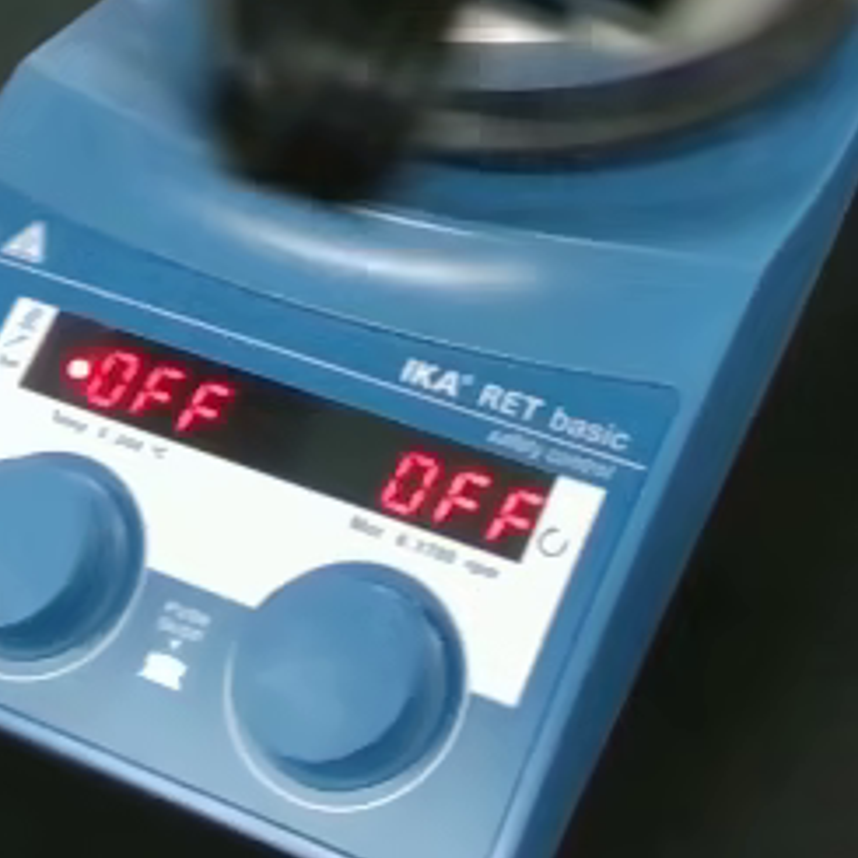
Question: Can I get the width of the knob @ 348,677 (cm)? Reply in plain English.
Answer: That'd be about 4 cm.

Question: Depth estimate for the knob @ 348,677, please. Use cm. Reply in plain English.
Answer: Its depth is about 34 cm.

